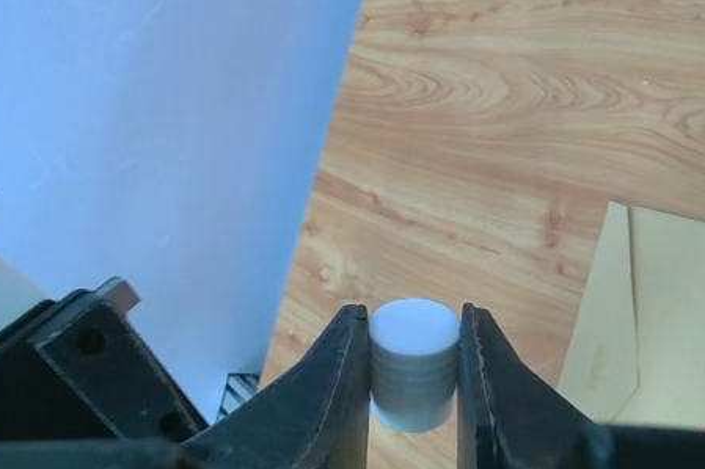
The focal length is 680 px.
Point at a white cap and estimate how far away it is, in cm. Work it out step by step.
Position in the image: (415, 325)
Edges: (414, 298), (414, 432)
Size in pixels = 432 − 298 = 134 px
Physical size ≈ 2.8 cm
Distance = focal length × physical size ÷ size in pixels = 680 × 2.8 ÷ 134 = 14.2 cm
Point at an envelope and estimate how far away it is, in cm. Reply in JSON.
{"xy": [679, 267], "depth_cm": 42.2}
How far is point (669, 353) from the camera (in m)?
0.42
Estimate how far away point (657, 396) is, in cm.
42.1
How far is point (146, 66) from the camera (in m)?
0.65
